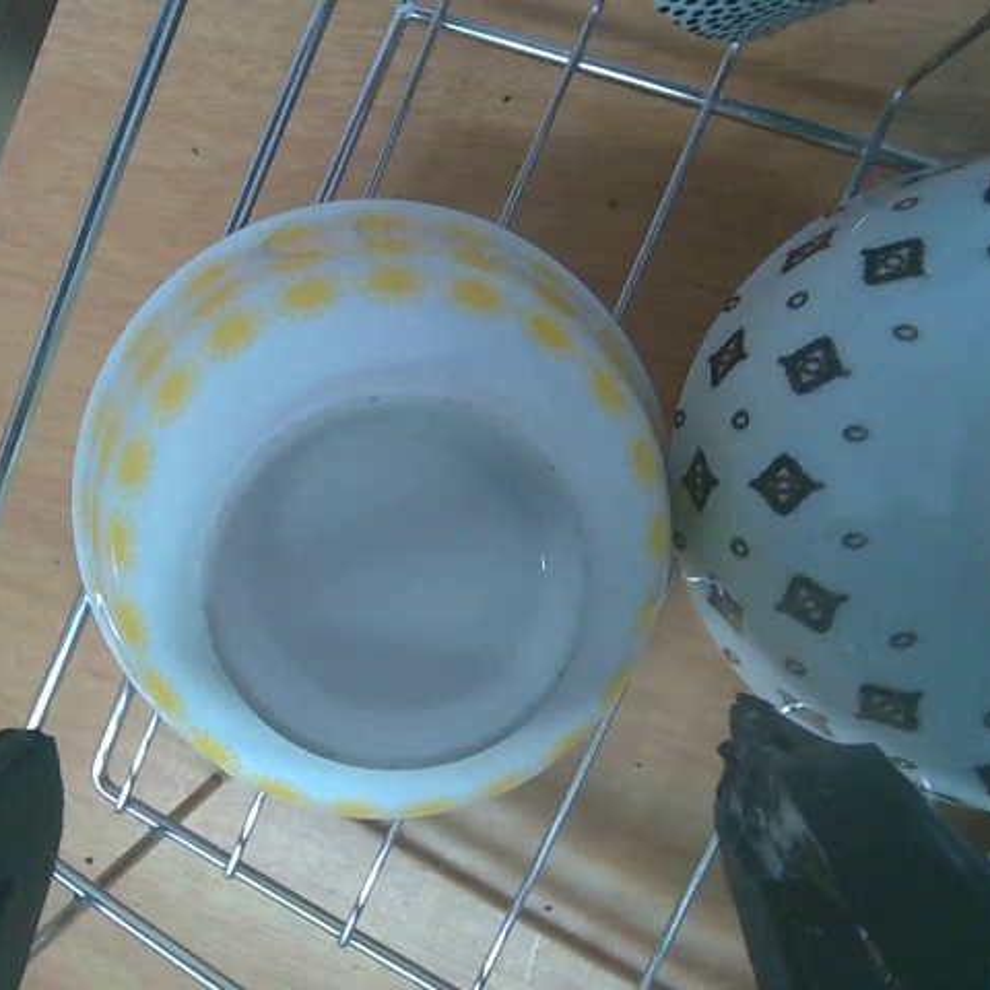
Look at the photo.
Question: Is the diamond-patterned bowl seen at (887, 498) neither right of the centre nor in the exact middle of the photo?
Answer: No

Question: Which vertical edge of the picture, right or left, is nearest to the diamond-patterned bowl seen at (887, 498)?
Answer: Right

